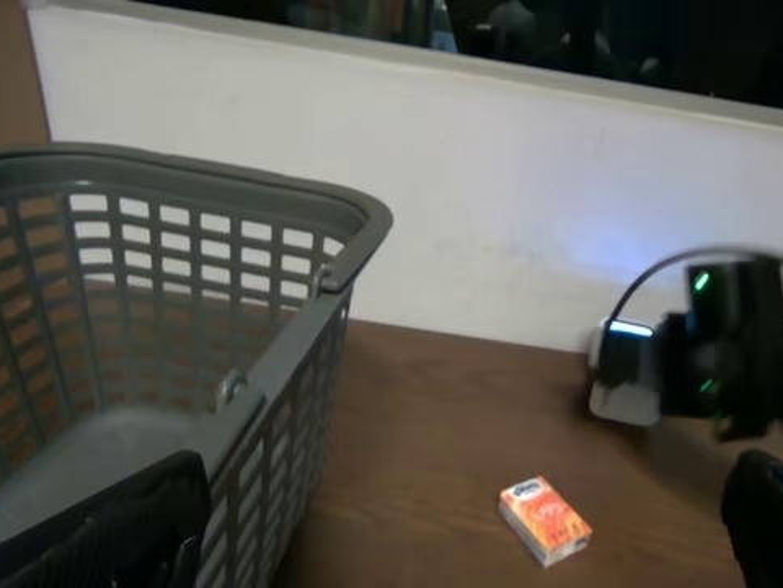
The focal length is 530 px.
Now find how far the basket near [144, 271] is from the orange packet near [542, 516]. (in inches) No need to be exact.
16 in.

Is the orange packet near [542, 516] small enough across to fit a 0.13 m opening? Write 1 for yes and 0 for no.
1

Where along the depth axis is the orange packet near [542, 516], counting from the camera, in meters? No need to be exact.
0.49 m.

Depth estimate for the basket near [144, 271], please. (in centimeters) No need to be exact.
45 cm.

